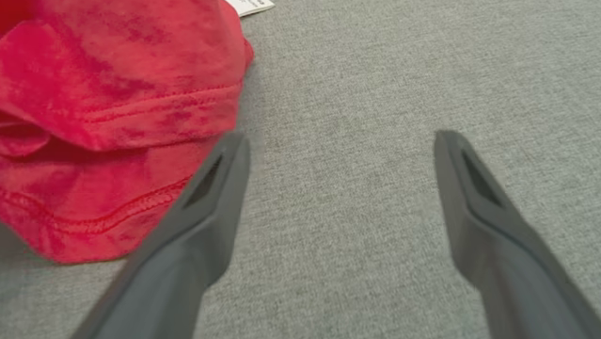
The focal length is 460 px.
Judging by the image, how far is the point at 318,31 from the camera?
0.816 feet

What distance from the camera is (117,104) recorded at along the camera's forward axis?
0.550 feet

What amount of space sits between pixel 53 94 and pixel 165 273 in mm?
122

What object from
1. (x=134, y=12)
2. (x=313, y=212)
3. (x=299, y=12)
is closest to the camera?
(x=134, y=12)

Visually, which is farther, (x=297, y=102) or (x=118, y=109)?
(x=297, y=102)

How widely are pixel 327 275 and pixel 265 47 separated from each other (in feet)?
0.423

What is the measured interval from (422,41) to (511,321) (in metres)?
0.196

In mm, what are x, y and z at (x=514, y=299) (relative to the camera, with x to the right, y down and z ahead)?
(32, 19, 69)

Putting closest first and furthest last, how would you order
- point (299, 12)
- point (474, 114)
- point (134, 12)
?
point (134, 12) → point (474, 114) → point (299, 12)

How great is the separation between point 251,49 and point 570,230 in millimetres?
167

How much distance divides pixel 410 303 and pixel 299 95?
0.105 m

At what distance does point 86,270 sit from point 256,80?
4.33 inches

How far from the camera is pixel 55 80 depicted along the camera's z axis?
168 mm

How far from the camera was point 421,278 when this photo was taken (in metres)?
0.167

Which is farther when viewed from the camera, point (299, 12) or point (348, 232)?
point (299, 12)

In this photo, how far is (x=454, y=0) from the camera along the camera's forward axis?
26.3 cm

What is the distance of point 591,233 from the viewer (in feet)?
0.565

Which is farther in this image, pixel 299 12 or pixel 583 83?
pixel 299 12

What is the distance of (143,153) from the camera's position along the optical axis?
6.83 inches

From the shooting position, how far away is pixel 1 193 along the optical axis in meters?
0.159

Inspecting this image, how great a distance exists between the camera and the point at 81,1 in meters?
0.165

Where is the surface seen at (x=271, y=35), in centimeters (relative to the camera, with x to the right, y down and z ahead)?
(-1.6, -7.4, 24.9)

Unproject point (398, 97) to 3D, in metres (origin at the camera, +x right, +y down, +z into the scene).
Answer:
(0.046, -0.034, 0.214)
